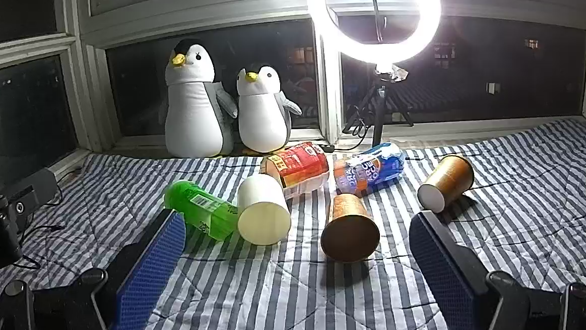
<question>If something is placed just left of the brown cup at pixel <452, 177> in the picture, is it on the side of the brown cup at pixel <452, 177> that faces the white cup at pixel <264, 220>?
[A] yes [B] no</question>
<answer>A</answer>
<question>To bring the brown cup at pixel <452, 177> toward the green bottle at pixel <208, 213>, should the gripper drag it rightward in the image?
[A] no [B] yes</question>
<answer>A</answer>
